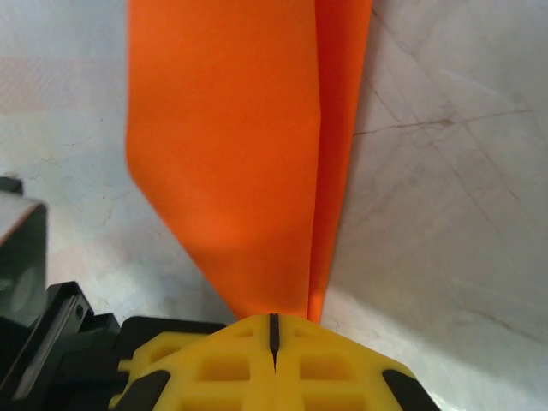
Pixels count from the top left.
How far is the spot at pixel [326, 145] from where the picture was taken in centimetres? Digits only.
8.4
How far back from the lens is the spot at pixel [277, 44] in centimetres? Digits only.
7.8
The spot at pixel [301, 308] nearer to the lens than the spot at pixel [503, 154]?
No
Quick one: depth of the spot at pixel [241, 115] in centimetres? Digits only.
8.6
